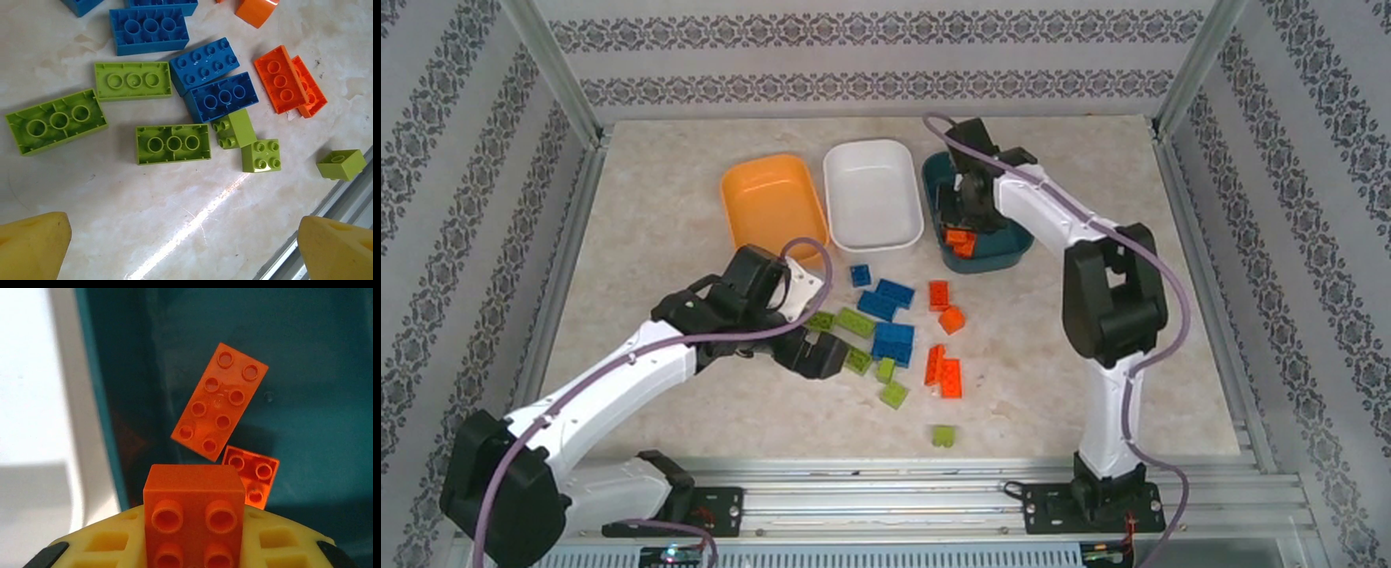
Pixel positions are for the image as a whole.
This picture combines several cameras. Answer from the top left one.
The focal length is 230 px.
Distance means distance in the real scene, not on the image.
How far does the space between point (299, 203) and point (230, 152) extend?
3.95 inches

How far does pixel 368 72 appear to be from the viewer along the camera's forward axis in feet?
0.979

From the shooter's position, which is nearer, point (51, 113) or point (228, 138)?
point (51, 113)

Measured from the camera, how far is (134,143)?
204mm

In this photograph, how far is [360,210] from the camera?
0.900ft

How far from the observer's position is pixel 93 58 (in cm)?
20.0

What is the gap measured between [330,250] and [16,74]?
23.0 cm

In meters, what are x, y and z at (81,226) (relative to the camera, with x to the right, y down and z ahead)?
(-0.083, 0.069, 0.186)

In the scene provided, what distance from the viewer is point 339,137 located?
27.4cm

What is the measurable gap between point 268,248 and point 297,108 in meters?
0.155

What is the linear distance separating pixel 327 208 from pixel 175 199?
0.593 feet

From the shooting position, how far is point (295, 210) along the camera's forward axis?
247 mm

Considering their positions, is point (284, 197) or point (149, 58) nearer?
point (149, 58)

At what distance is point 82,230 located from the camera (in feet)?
0.611

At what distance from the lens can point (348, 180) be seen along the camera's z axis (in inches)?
9.24

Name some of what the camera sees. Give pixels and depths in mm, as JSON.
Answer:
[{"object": "green brick", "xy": [173, 143], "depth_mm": 198}]

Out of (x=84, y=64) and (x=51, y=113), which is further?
(x=84, y=64)

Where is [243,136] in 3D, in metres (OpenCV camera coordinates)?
(0.053, -0.005, 0.201)
